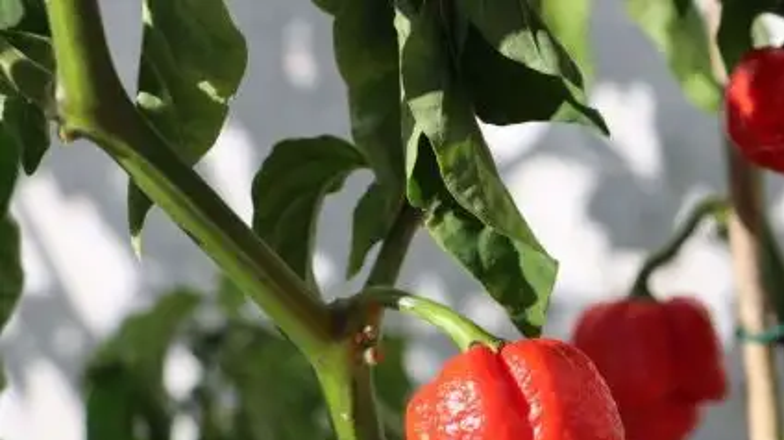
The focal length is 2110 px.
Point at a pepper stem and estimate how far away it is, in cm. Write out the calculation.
Position in the image: (433, 317)
Opposite edges: (363, 289), (502, 344)
Size in the image = √((502 - 363)² + (344 - 289)²) = 149 px
True size ≈ 2.9 cm
Distance from the camera = focal length × true size / size in the image = 2110 × 2.9 / 149 = 41.1 cm
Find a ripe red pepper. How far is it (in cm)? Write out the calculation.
Position in the image: (514, 431)
Opposite edges: (407, 439), (620, 424)
Size in the image = √((620 - 407)² + (439 - 424)²) = 214 px
True size ≈ 4.0 cm
Distance from the camera = focal length × true size / size in the image = 2110 × 4.0 / 214 = 39.4 cm
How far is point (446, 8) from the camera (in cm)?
41.1
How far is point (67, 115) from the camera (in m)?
0.407
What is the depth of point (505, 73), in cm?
41.1
